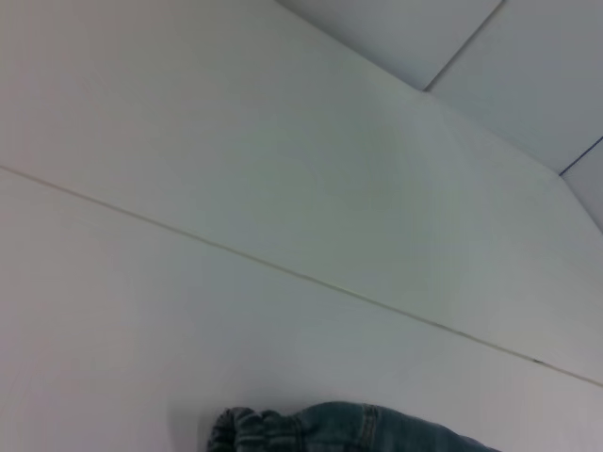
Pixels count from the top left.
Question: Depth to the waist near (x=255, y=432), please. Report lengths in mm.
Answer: 299 mm

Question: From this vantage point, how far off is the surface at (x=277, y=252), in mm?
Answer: 440 mm

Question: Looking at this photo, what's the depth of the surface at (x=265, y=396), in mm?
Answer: 338 mm

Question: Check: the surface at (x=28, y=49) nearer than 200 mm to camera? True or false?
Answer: false

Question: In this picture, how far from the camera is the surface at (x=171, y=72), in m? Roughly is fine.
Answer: 0.54 m

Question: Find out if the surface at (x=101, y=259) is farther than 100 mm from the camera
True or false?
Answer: true

